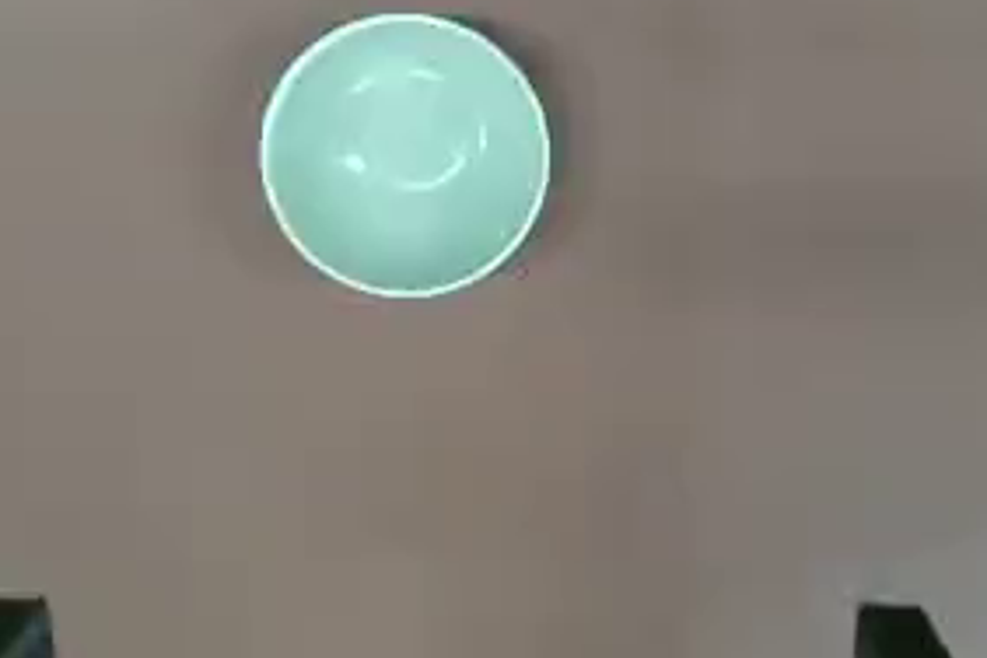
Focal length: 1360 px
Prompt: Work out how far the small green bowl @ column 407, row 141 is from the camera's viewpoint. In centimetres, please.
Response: around 59.9 centimetres

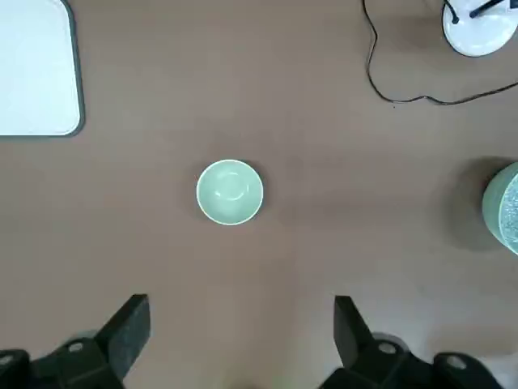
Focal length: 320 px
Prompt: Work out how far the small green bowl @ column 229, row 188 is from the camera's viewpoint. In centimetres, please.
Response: around 59.9 centimetres

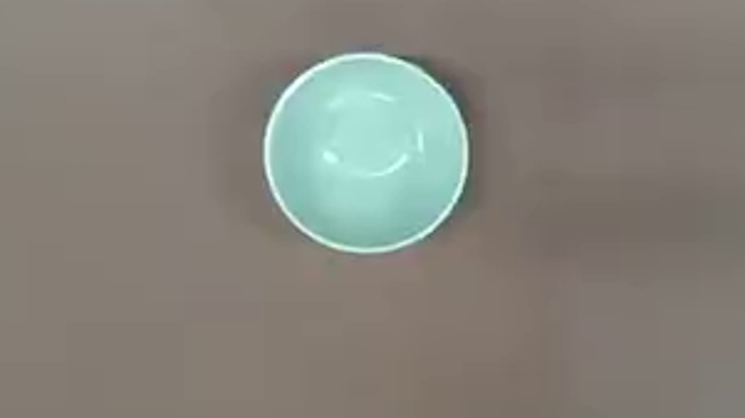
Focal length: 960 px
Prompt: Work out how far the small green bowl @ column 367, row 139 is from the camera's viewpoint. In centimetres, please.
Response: around 60.1 centimetres

